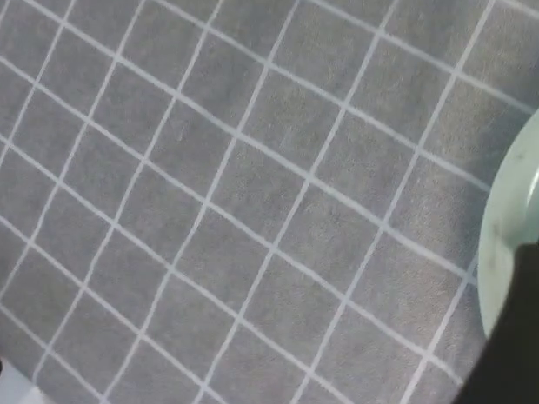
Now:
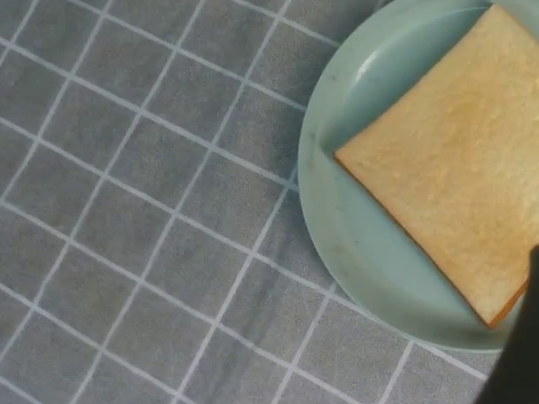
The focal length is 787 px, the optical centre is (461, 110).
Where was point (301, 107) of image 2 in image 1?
[482, 185]
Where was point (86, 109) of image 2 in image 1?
[254, 172]
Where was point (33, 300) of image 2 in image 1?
[204, 379]
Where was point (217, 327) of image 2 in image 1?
out of view
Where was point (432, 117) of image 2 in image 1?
out of view
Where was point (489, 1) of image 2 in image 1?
out of view
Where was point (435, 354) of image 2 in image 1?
out of view
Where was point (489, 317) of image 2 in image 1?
out of view
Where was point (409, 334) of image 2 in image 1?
out of view
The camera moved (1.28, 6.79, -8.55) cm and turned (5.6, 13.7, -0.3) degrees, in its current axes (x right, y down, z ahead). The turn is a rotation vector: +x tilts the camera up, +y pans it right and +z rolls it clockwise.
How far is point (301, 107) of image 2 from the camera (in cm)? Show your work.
Match in image 1: (482, 185)
Lens distortion: small
With the camera's turn undone = (482, 185) rotated by (-5.6, -13.7, 0.3) degrees = (289, 266)
Shift in y = 266 - 107 = 159 px
Pixels from centre = 266 - 110 = 156 px
Depth = (focal length * move down - pixels from centre * move ahead) / shift = (787 * 6.79 - 156 * (-8.55)) / 159 = (5343.73 - (-1333.8)) / 159 = 6677.53 / 159 = 42.0 cm
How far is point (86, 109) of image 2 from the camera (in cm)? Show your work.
Match in image 1: (254, 172)
Lens distortion: small
With the camera's turn undone = (254, 172) rotated by (-5.6, -13.7, 0.3) degrees = (30, 259)
Shift in y = 259 - 109 = 150 px
Pixels from centre = 259 - 110 = 149 px
Depth = (focal length * move down - pixels from centre * move ahead) / shift = (787 * 6.79 - 149 * (-8.55)) / 150 = (5343.73 - (-1273.95)) / 150 = 6617.68 / 150 = 44.1 cm
